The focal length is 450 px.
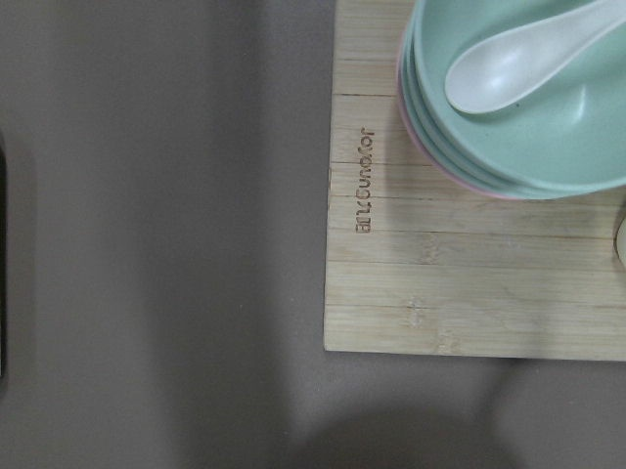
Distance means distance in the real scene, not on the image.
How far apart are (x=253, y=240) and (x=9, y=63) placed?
8.40 inches

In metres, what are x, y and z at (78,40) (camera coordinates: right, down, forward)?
(-0.164, -0.134, 0.315)

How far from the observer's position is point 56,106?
318 millimetres

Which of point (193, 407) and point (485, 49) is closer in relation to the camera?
point (485, 49)

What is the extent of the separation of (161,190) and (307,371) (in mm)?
167

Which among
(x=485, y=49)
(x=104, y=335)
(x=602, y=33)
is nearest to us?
(x=602, y=33)

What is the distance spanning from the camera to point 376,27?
11.80 inches

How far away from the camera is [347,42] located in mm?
301

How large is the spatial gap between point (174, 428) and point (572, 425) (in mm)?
291

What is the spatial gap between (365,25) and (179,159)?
6.14 inches

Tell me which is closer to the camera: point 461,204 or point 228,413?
point 461,204

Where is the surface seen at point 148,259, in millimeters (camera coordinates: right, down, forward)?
(-119, 19, 325)

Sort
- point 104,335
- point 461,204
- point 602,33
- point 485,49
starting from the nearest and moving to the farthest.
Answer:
point 602,33 < point 485,49 < point 461,204 < point 104,335

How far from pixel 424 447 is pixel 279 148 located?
24.1 centimetres

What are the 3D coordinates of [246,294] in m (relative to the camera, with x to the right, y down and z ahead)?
(-0.048, 0.044, 0.325)

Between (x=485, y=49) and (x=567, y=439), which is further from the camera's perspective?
(x=567, y=439)

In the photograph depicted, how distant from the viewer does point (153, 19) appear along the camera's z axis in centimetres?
31.2

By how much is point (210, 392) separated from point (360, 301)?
5.09 inches

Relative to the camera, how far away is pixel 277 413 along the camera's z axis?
0.33 meters

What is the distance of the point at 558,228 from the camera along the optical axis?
1.012ft

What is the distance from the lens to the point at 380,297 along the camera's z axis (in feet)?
1.03

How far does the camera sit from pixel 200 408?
333 mm

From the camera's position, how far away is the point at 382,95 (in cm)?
30.3
